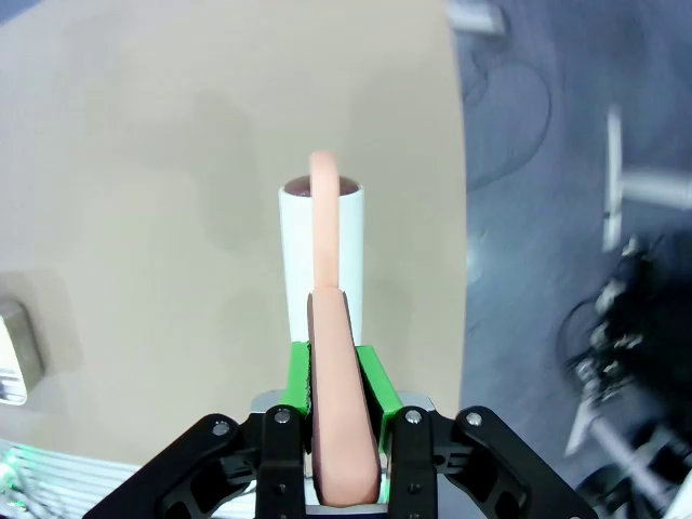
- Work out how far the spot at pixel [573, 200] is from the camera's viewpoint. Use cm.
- 120.5 cm
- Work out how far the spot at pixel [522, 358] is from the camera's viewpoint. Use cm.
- 132.9 cm
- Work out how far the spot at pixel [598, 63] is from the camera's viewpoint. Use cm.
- 108.3 cm
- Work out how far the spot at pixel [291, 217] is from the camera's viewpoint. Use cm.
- 18.4 cm
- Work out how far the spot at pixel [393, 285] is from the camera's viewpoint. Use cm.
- 38.4 cm
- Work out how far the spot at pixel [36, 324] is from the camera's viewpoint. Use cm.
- 37.6 cm
